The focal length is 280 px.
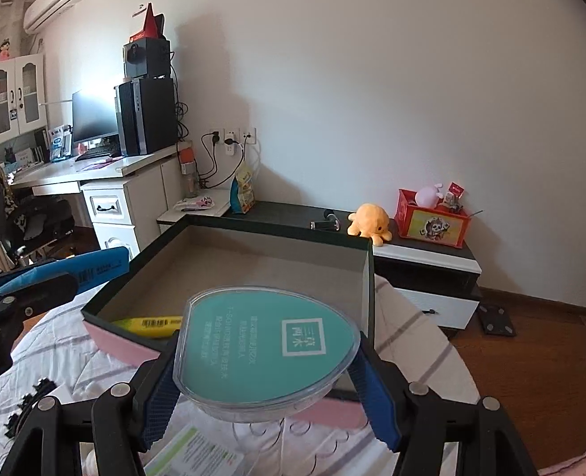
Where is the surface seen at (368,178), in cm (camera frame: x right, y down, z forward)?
(37.0, -29.1, 128.8)

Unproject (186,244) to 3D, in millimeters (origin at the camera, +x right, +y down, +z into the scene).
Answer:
(-164, 9, 401)

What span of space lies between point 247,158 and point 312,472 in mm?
1362

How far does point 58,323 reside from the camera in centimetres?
24.6

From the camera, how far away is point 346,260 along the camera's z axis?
0.38m

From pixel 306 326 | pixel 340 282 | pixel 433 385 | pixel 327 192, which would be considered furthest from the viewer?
pixel 327 192

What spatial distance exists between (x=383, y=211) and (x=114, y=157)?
1.29 m

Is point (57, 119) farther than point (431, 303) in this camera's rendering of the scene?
Yes

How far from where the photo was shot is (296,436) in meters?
0.18

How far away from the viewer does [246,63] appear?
3.704 feet

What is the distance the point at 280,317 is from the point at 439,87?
1370 millimetres

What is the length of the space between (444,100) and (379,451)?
1.36 meters

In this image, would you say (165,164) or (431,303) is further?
(165,164)

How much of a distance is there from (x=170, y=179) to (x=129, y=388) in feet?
4.34

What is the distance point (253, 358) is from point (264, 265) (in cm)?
29.7

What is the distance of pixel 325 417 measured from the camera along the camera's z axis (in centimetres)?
18.0

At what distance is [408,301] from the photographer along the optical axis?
1.084 feet

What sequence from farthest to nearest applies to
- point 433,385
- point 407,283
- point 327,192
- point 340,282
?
point 327,192 → point 407,283 → point 340,282 → point 433,385

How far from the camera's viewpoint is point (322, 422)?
185 millimetres

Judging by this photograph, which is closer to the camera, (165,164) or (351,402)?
(351,402)

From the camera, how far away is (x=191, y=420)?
18.4 centimetres

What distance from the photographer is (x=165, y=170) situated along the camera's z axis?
1.18 m

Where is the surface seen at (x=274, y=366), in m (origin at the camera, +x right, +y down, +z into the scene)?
(-0.006, 0.043, 0.086)
